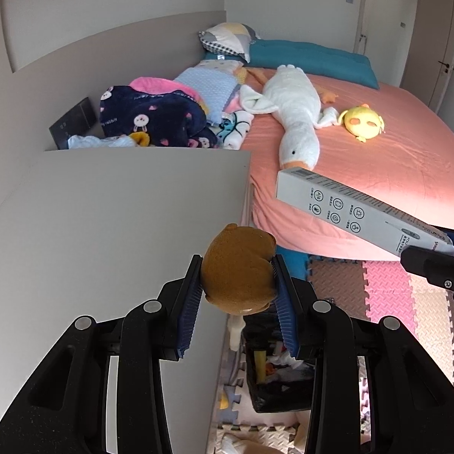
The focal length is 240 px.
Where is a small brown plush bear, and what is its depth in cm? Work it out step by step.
Location: (236, 274)
Opposite edges: (201, 270), (273, 270)
Size in the image = 273 - 201 = 72 px
Physical size: about 3.2 cm
Depth = focal length * physical size / size in the image = 240 * 3.2 / 72 = 10.7 cm
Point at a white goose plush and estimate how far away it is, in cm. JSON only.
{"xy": [289, 96], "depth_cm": 88.3}
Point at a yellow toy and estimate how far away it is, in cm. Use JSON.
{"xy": [361, 120], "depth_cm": 88.2}
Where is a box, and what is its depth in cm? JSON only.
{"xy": [367, 217], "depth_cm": 12.9}
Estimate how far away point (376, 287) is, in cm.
93.6
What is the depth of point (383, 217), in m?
0.124
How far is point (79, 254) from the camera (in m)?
0.239
